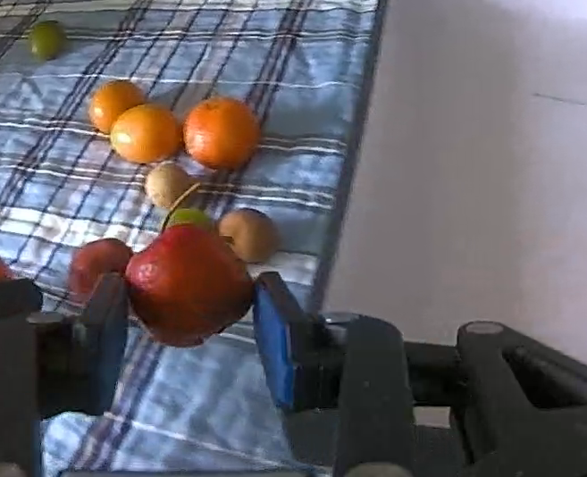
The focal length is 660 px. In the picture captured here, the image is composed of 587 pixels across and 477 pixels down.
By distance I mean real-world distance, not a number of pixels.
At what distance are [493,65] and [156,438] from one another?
263mm

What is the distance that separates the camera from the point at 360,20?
1.361 ft

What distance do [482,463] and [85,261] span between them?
0.236 metres

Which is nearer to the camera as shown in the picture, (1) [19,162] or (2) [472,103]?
(2) [472,103]

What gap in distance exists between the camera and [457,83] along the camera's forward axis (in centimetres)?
34.9

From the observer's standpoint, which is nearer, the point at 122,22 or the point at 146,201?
the point at 146,201

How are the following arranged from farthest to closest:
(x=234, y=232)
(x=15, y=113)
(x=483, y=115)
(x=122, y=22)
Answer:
(x=122, y=22), (x=15, y=113), (x=483, y=115), (x=234, y=232)

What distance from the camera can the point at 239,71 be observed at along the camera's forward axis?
0.397 meters

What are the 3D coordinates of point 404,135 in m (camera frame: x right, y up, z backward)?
(0.056, 0.050, -0.328)

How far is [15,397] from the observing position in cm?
7.2

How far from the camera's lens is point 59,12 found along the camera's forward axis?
495mm

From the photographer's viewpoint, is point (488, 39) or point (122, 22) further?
point (122, 22)

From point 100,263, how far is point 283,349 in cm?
18.3

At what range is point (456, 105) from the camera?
33.9 centimetres

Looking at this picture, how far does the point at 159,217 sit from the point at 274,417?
0.427ft

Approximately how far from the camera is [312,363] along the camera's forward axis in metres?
0.099

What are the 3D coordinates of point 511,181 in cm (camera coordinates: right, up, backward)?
(10.3, 2.4, -30.0)

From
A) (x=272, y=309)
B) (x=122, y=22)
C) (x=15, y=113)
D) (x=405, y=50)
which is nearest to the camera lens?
(x=272, y=309)

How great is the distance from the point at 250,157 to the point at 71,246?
0.337 ft

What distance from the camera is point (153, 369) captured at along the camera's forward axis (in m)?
0.260

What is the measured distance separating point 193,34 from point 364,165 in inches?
8.16

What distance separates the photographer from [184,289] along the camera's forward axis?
0.136m

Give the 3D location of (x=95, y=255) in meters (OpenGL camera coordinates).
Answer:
(-0.083, -0.008, -0.274)
